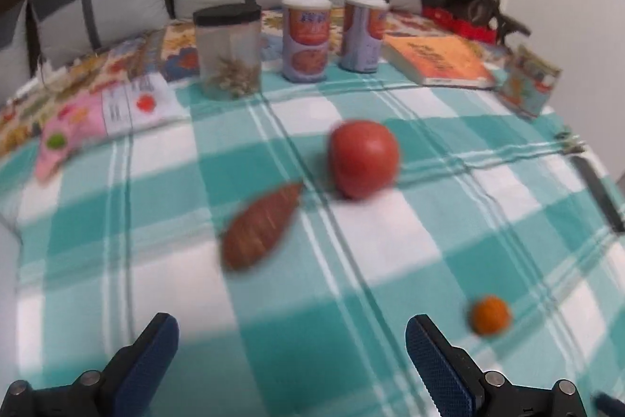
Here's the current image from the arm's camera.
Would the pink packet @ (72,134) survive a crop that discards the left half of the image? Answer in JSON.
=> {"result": "no"}
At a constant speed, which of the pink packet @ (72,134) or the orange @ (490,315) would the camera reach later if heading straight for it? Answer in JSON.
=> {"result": "the pink packet"}
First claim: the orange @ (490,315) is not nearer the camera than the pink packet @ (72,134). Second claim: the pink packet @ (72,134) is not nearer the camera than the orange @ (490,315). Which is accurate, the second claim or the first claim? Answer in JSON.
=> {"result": "the second claim"}
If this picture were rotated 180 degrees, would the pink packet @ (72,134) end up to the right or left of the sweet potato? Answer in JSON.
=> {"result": "right"}
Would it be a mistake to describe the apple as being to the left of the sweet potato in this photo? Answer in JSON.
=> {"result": "yes"}
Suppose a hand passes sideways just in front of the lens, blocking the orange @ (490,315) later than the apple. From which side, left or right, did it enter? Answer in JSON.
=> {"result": "left"}
